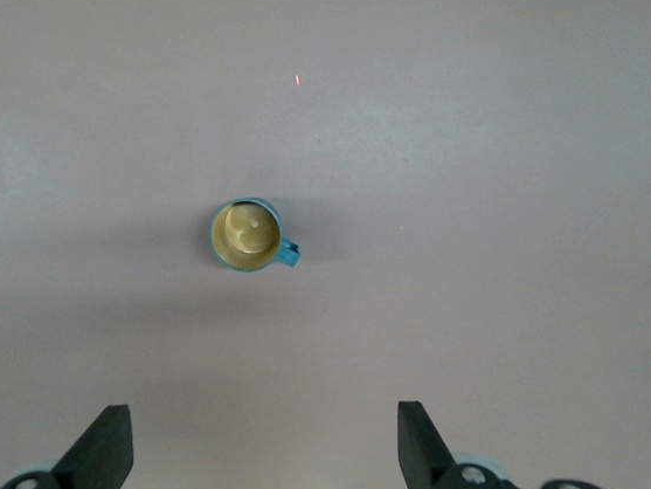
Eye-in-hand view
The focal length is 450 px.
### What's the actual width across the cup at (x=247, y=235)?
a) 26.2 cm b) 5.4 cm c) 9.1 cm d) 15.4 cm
c

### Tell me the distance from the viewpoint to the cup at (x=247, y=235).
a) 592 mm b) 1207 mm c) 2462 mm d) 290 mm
a

